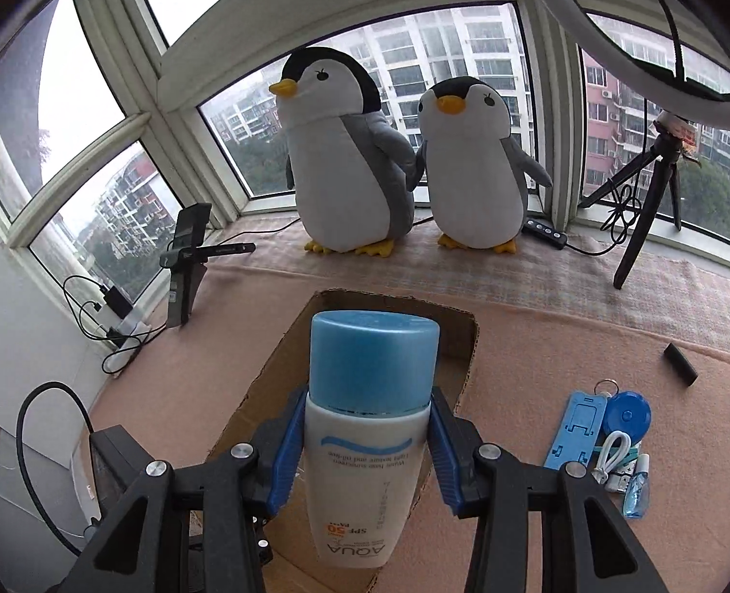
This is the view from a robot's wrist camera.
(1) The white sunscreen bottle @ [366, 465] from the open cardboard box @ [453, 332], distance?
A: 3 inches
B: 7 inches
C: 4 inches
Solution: B
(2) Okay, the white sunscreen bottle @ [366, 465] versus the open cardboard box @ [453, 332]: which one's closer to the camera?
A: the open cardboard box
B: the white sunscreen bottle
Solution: B
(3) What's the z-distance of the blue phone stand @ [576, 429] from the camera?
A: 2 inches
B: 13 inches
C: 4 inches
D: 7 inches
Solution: D
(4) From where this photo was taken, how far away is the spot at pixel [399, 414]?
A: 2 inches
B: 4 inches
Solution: B
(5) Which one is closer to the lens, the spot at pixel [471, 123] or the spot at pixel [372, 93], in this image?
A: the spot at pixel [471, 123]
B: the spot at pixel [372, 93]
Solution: A
